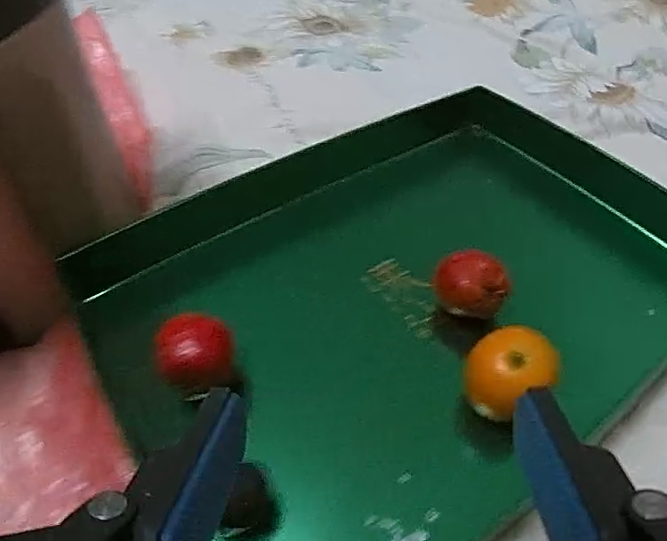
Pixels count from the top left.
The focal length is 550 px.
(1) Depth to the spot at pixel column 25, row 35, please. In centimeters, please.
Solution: 19.3 centimeters
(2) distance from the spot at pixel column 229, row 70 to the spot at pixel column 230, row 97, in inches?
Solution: 2.0 inches
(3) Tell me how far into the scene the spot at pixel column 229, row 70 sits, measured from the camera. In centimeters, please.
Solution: 44.8 centimeters
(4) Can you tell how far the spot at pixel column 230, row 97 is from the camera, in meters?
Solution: 0.414 meters
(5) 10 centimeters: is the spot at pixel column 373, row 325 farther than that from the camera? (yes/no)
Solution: yes
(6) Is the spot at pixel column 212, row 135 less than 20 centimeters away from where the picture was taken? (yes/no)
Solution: no
